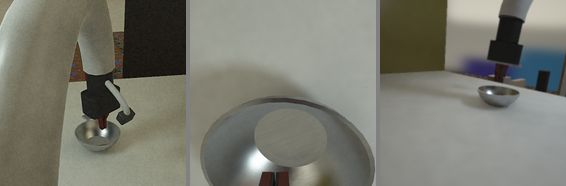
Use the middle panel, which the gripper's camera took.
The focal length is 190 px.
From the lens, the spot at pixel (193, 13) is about 13.8 cm away.
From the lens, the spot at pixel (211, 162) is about 14.8 cm away.
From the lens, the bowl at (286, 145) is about 17.4 cm away.
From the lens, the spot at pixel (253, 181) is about 17.6 cm away.
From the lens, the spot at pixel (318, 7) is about 12.5 cm away.
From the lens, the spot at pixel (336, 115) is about 11.0 cm away.
